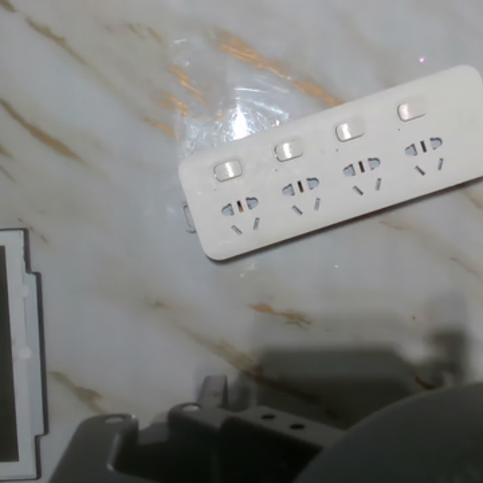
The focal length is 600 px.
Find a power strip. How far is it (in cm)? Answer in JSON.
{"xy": [388, 148], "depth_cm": 39.7}
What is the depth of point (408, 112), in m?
0.396
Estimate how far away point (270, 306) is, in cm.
42.7
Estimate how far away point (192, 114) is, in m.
0.426
